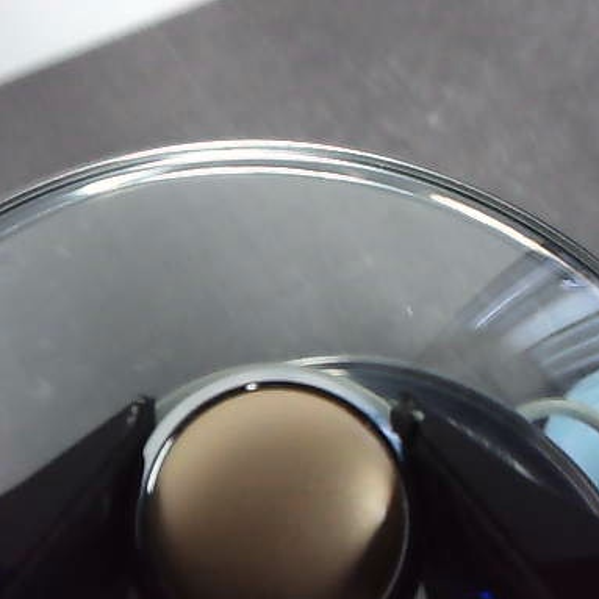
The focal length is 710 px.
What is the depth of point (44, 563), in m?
0.081
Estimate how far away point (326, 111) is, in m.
0.633
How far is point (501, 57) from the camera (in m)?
0.657
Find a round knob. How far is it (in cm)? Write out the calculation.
Position in the image: (279, 520)
Edge pixels: (146, 517), (405, 517)
Size in pixels = 405 − 146 = 259 px
Real size ≈ 3.7 cm
Depth = focal length × real size / size in pixels = 710 × 3.7 / 259 = 10.1 cm
